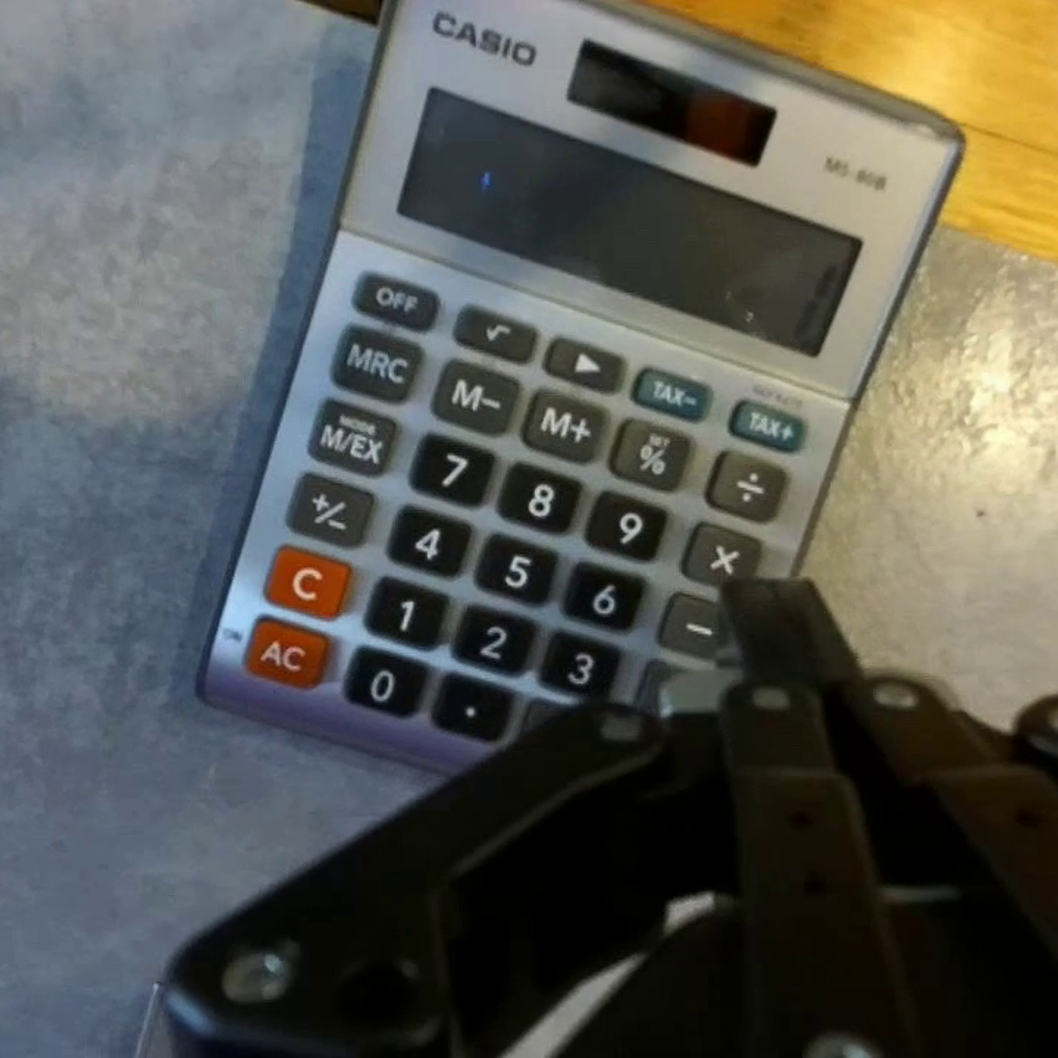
please estimate depth for the calculator near (642,200) Answer: 7.7 in
Does a 0.4 in opening suffice to grasp the display near (544,196) across its width? Return a boolean. Answer: false
Looking at this picture, how long is the display near (544,196)? Answer: 3.2 in
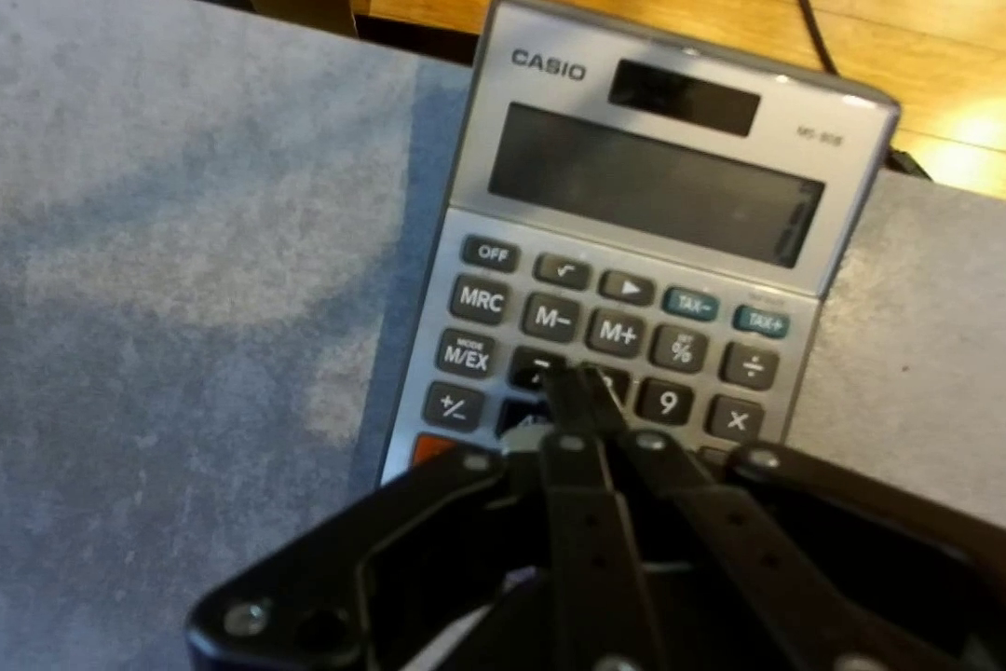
please estimate depth for the Casio desk calculator near (668,161) Answer: 6.8 in
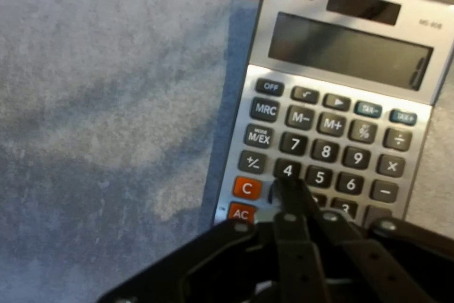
please estimate depth for the calculator near (351,51) Answer: 7.2 in
